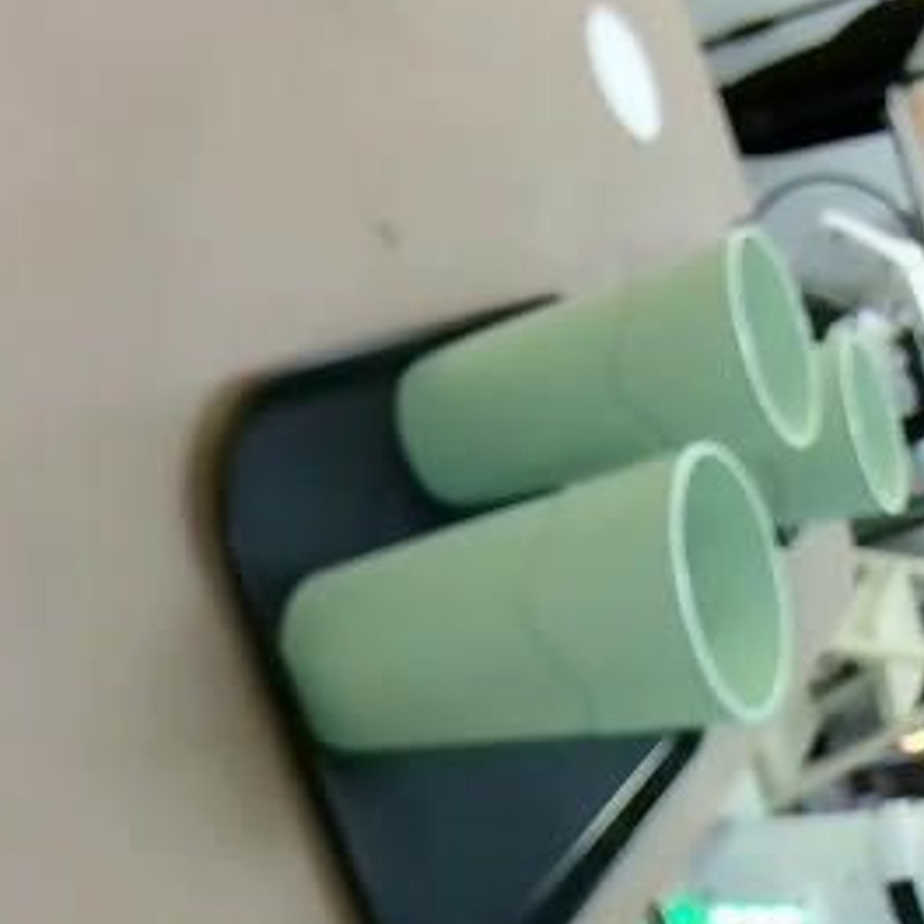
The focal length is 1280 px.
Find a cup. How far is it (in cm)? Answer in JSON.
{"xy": [610, 607], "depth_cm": 36.7}
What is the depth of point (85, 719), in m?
0.366
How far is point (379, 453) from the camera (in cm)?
51.7
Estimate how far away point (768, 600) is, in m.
0.428
